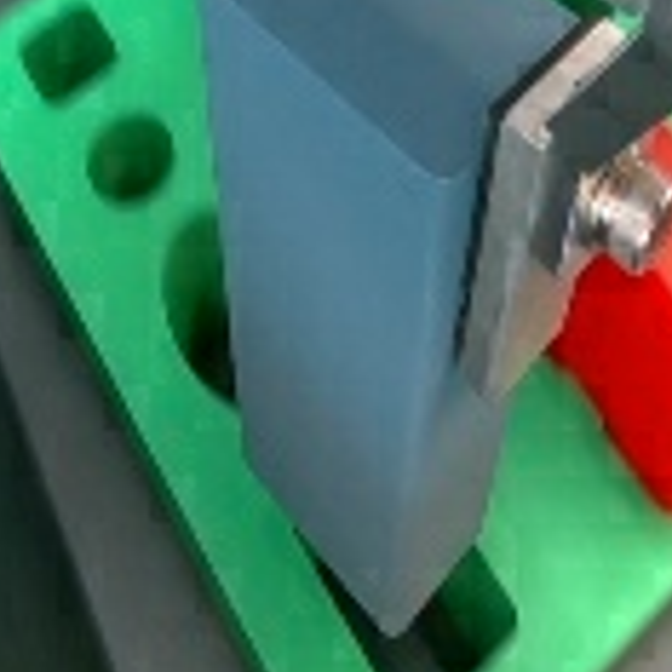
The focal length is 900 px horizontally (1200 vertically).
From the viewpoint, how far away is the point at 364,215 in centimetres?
13.1

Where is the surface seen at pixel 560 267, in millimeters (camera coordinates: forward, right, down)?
(117, 29, -7)

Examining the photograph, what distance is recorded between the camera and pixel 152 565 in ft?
0.90

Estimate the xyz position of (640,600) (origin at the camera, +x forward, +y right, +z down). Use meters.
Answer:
(0.218, 0.074, 0.048)

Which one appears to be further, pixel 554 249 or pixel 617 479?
pixel 617 479

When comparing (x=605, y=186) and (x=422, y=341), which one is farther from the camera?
(x=422, y=341)

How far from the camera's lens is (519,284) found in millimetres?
125

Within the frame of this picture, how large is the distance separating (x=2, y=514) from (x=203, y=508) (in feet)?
0.21

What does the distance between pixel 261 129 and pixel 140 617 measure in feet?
0.53

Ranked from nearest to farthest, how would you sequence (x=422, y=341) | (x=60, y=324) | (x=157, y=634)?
(x=422, y=341), (x=157, y=634), (x=60, y=324)

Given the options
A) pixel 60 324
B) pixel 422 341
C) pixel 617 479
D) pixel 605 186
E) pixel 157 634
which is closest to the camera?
pixel 605 186

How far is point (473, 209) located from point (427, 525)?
0.221 ft

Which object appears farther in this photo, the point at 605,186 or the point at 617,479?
the point at 617,479

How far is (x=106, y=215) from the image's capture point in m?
0.26

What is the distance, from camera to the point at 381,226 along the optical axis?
0.422 ft

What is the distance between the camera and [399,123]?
0.12 metres

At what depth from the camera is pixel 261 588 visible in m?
0.22

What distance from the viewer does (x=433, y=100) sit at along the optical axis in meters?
0.12

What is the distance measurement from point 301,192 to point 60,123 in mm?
158

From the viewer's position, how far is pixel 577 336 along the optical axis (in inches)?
9.03

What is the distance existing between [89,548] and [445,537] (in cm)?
13.5

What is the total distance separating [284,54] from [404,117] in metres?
0.02

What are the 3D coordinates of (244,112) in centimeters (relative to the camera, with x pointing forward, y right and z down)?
(14.3, -1.5, -2.6)
